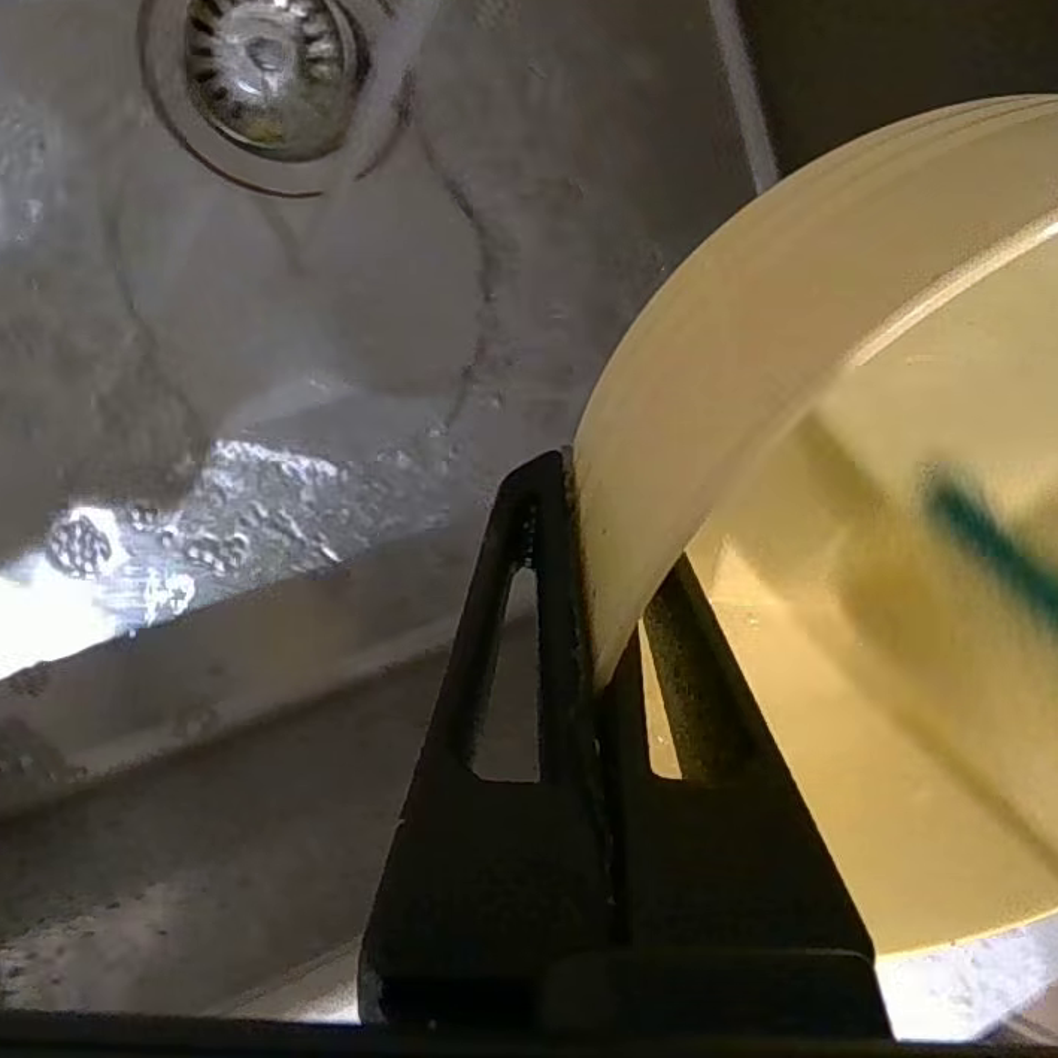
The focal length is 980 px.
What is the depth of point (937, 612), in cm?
17.4
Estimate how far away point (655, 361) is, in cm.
11.2
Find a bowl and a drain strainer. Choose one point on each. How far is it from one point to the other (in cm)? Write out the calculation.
Bowl: pixel (991, 721), depth ~ 16.7 cm
Drain strainer: pixel (264, 49), depth ~ 43.6 cm
Difference in the image plane ~ 30.8 cm
Depth difference = 43.6 - 16.7 = 26.9 cm
Straight-line distance = sqrt(difference in the image plane**2 + depth difference**2) = sqrt(30.8**2 + 26.9**2) = 40.9 cm
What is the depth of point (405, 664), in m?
0.45
